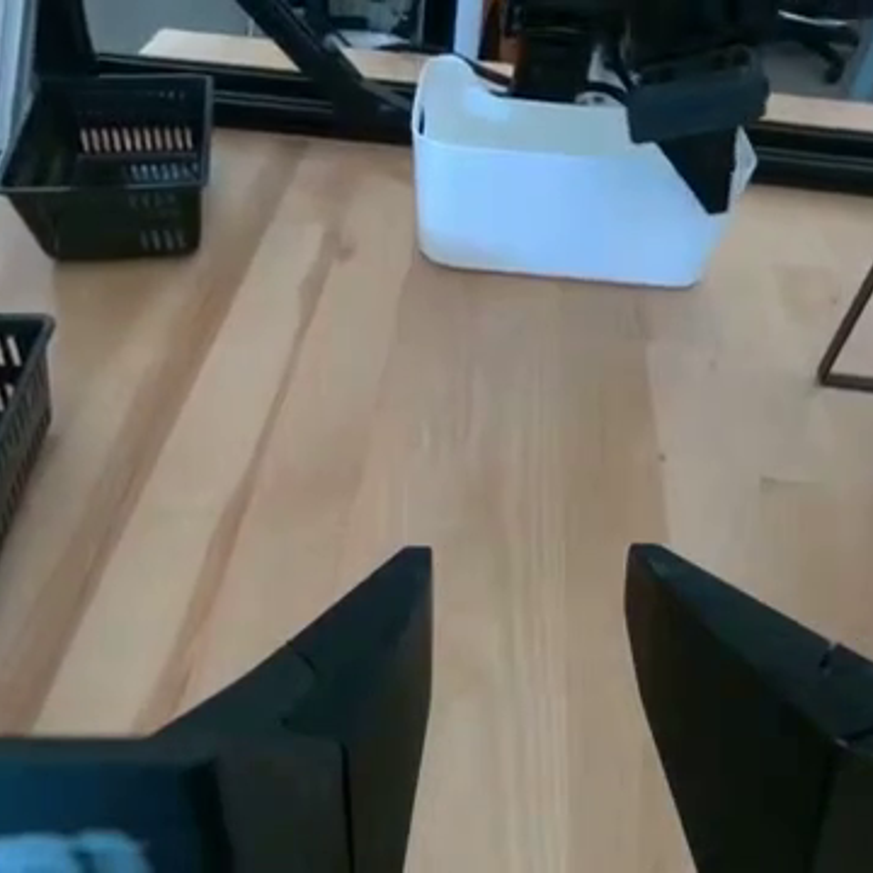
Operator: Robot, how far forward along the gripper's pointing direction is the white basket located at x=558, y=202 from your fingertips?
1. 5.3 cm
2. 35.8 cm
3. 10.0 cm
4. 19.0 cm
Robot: 2
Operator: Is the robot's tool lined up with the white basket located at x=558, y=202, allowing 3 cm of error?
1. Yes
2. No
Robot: 2
